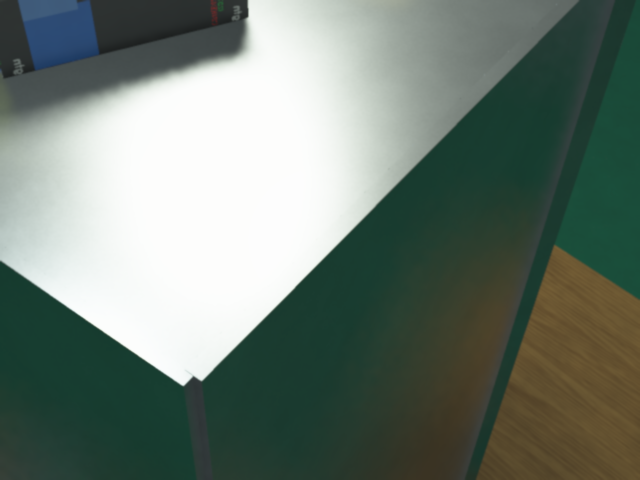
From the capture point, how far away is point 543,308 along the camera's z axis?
1.085 metres

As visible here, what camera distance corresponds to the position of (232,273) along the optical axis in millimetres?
241

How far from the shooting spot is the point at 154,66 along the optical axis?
30.3 centimetres

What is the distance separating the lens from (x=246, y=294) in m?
0.237

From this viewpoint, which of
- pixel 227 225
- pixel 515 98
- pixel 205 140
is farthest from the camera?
pixel 515 98

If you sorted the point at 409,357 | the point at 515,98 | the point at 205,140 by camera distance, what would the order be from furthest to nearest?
the point at 409,357 → the point at 515,98 → the point at 205,140

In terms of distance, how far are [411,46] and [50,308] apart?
156 mm

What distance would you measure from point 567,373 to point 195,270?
854 millimetres

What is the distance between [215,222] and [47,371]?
7.4cm

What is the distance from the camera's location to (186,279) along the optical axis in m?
0.240

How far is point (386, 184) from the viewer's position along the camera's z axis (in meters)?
0.266

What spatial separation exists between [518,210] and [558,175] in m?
0.053

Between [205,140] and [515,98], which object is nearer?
[205,140]

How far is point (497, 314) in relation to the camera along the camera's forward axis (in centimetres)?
49.6

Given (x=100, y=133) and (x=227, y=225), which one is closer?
(x=227, y=225)

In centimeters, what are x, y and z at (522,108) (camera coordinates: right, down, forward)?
(7.8, -5.1, 34.3)

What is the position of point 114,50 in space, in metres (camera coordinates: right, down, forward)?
(-0.071, -0.065, 0.307)

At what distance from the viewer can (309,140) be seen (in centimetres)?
28.0

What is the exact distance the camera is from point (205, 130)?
281mm

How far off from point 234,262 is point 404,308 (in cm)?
10.9

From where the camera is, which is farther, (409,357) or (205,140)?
(409,357)

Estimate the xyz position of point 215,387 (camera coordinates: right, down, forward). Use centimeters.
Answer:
(-2.6, 3.7, 22.6)

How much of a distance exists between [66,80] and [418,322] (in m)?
0.165
